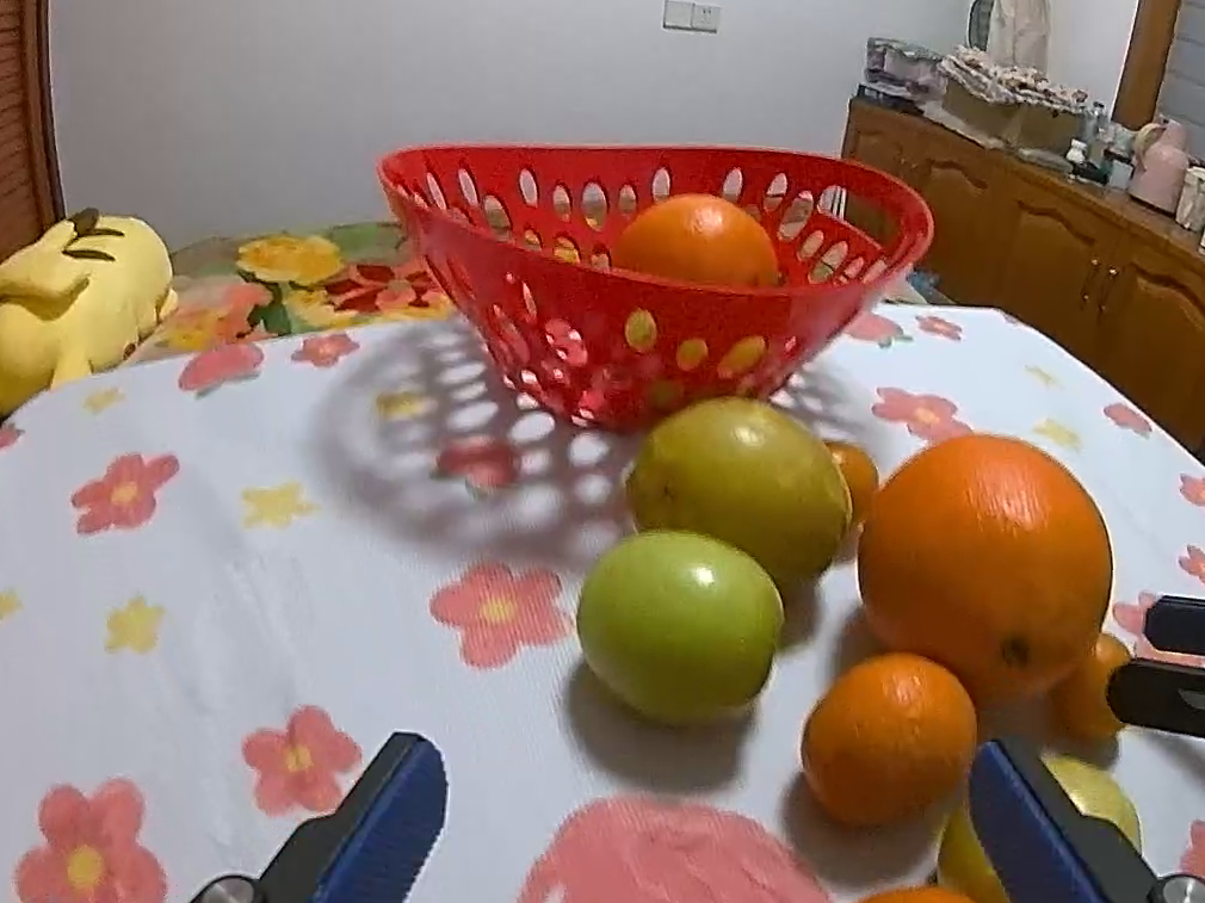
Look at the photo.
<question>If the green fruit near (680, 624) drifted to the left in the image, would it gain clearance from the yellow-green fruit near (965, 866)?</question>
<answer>Yes</answer>
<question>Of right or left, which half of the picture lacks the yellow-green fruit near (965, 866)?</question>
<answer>Left</answer>
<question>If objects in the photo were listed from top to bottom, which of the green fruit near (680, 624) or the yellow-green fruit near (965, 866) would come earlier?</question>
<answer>The green fruit</answer>
